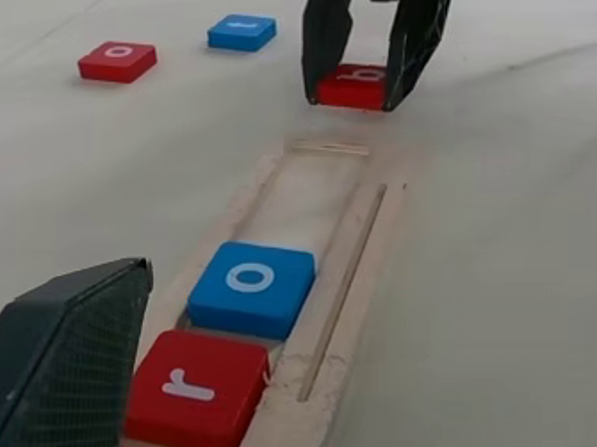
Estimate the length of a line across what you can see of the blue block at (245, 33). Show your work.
Physical span: about 3.9 cm
Endpoints: (208, 31), (275, 36)
Span in the image = sqrt((275 - 208)^2 + (36 - 31)^2) = 67 px
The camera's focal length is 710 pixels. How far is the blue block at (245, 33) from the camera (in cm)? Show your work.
Depth = focal length * physical span / span in the image = 710 * 3.9 / 67 = 41.3 cm
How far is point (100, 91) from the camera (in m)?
0.362
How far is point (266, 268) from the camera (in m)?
0.224
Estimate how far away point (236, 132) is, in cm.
31.9
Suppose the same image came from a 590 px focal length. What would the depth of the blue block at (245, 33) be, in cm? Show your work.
Depth = focal length * physical span / span in the image = 590 * 3.9 / 67 = 34.3 cm
